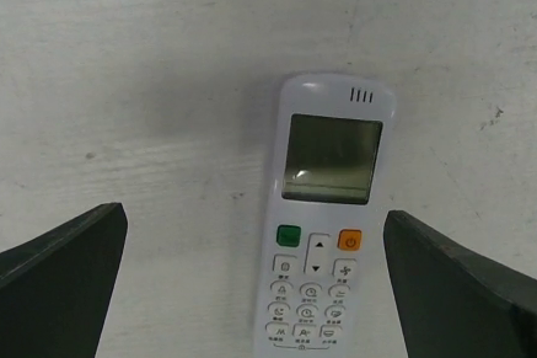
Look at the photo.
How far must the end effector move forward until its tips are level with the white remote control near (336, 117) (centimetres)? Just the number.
5.2
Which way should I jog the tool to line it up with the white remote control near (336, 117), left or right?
right
